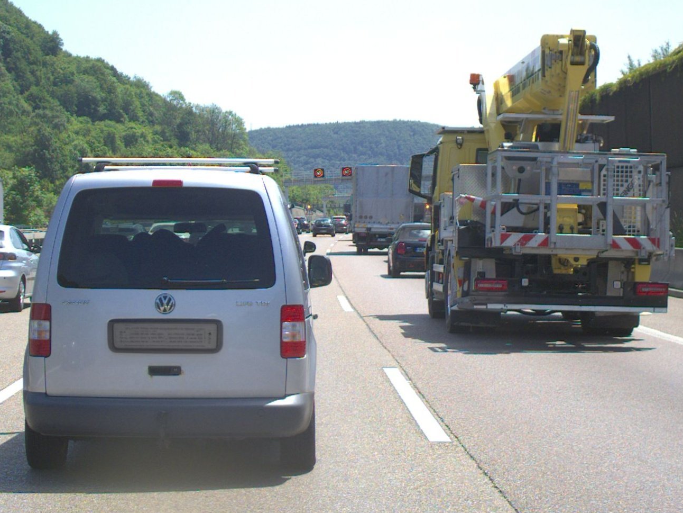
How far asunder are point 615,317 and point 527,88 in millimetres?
4908

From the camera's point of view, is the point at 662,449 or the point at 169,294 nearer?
the point at 169,294

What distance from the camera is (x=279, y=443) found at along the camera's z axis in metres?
9.99

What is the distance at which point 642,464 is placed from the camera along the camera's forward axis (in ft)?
37.5

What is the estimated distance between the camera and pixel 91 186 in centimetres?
1003

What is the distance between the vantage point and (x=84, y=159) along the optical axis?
10.6 meters

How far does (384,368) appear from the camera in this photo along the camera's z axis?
1841 centimetres

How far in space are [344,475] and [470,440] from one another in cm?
210

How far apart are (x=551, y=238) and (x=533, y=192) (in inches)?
88.3

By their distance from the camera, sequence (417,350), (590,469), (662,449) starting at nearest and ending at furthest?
(590,469), (662,449), (417,350)

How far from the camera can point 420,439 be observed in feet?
41.2

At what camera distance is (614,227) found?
70.3 ft

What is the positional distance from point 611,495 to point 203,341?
2.42 m

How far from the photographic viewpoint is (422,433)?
1295cm

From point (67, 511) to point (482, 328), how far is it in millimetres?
14082

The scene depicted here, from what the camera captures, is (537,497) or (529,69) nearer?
(537,497)

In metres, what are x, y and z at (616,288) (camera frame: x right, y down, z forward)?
(3.51, 0.41, 23.26)

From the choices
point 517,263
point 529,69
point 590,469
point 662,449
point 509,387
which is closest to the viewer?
point 590,469

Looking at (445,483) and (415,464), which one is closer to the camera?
(445,483)

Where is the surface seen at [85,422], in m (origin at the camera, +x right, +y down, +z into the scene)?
(-1.40, 0.90, 9.88)

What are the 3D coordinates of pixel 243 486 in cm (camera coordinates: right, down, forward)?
(-56, 131, 1037)

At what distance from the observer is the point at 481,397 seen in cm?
1542

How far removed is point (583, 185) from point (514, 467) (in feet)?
35.5
